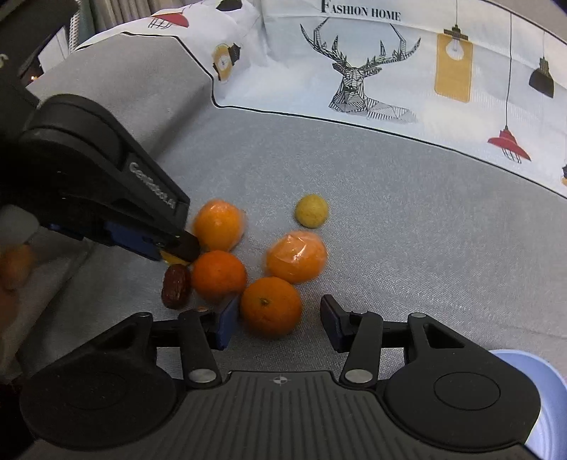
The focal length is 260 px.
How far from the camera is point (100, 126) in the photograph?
0.214 ft

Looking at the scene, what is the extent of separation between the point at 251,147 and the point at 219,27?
0.226 m

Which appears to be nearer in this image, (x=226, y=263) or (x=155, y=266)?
(x=226, y=263)

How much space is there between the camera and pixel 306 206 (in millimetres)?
205

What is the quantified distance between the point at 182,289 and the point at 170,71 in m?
0.261

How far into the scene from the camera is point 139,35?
0.239 metres

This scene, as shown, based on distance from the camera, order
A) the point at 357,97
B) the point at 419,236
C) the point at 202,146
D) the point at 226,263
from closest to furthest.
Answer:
the point at 226,263
the point at 419,236
the point at 202,146
the point at 357,97

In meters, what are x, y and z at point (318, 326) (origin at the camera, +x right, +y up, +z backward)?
(0.025, -0.059, -0.164)

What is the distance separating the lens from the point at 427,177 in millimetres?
238

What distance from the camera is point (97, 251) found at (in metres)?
0.221

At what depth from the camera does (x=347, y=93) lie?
0.354m

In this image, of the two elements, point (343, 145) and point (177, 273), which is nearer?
point (177, 273)

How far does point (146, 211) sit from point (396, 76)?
0.400m

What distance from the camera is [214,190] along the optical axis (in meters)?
0.252

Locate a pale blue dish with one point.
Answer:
(548, 394)

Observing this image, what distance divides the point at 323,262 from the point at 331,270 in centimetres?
2.0

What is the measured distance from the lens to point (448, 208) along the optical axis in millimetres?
211

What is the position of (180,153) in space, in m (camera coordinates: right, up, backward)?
(-0.122, 0.101, -0.300)

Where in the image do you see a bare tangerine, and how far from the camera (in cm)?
(271,306), 14.8 cm
